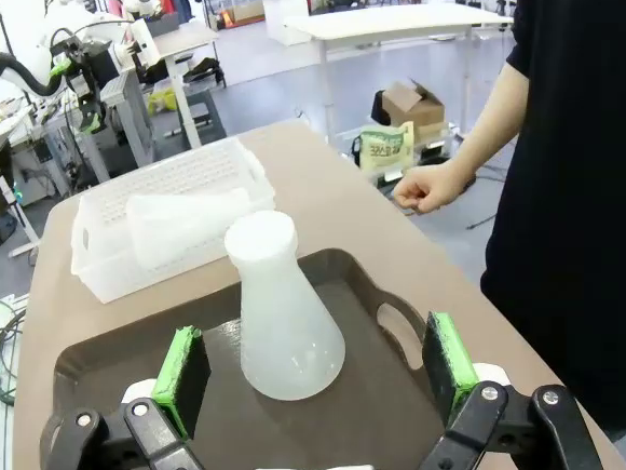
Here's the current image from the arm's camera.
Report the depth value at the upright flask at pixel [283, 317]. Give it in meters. About 0.29 meters.
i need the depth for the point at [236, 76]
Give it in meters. Maybe 4.01 meters.
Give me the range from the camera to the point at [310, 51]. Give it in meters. 4.41 meters or so.
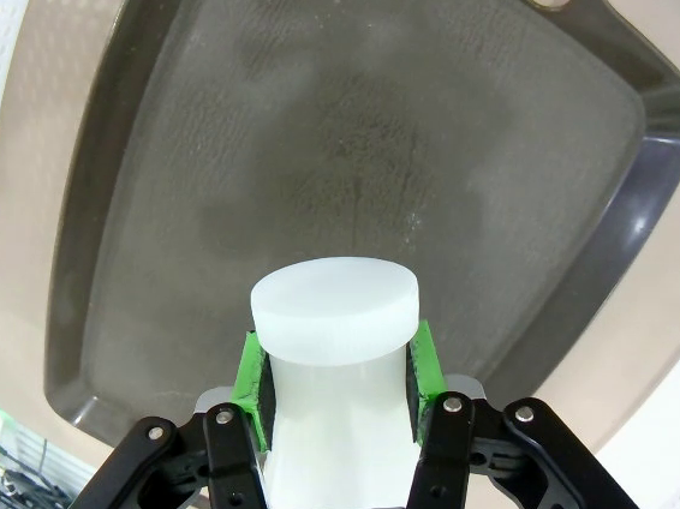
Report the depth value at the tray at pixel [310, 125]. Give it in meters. About 0.20 meters.
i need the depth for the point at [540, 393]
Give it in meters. Maybe 0.27 meters.
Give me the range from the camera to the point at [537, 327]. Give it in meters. 0.24 meters or so.
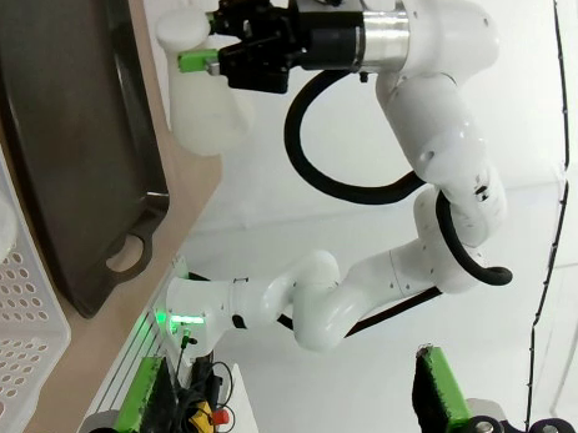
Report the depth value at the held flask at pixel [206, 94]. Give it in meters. About 0.47 meters.
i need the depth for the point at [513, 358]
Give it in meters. Maybe 2.02 meters.
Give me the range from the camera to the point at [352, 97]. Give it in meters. 1.60 meters or so.
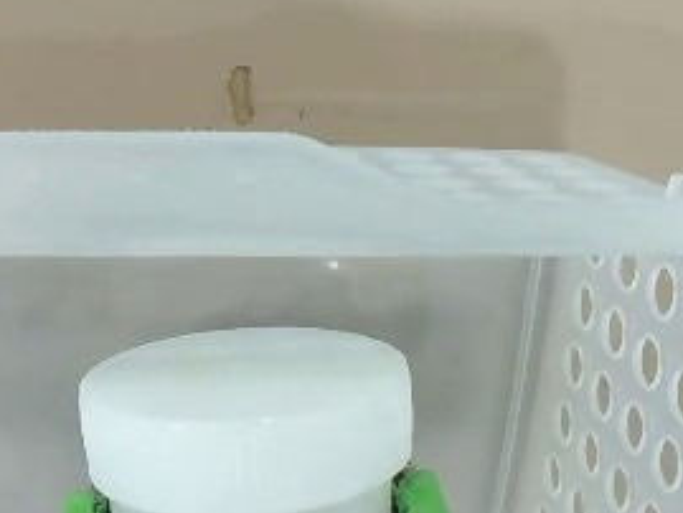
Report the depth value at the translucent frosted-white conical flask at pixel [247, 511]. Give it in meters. About 0.12 meters.
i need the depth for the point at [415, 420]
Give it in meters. Maybe 0.18 meters.
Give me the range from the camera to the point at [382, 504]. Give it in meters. 0.14 meters or so.
